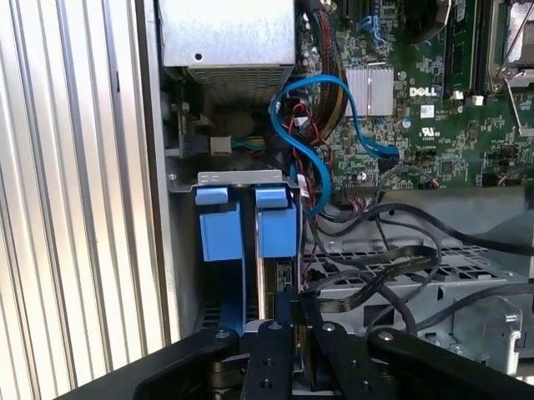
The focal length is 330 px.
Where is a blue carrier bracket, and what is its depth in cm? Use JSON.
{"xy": [277, 208], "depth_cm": 17.8}
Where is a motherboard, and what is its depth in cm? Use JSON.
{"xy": [432, 104], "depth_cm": 31.3}
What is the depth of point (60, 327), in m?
0.331
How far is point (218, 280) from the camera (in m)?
0.311
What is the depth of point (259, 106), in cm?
29.3
